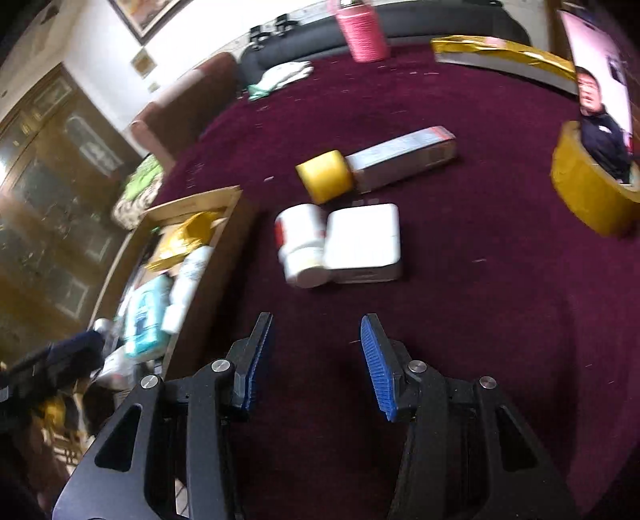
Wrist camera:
### What is the depth value of the yellow tape roll located at <326, 176>?
I'd say 19.5 cm.

### So how far away from us is the flat white box located at <364, 240> in this picture?
Depth: 15.9 cm.

### How far from the spot at <407, 373> is the flat white box located at <364, 240>?
Just about 10.0 cm.

### Is the gap between the camera and the squat white jar located at <300, 244> smaller than 7 cm? Reply YES or NO.
NO

### What's the length of the vector from the long grey carton located at <404, 158> to the squat white jar located at <300, 244>?
Straight line: 11.6 cm.

### What is the true 3D distance from the yellow tape roll located at <326, 176> to the spot at <439, 122>?
The distance is about 16.6 cm.

### Which of these two is further from the camera: the long grey carton located at <404, 158>, the spot at <111, 230>?
I'd go with the spot at <111, 230>.

### please estimate depth for the spot at <317, 368>
That's 15.1 cm.

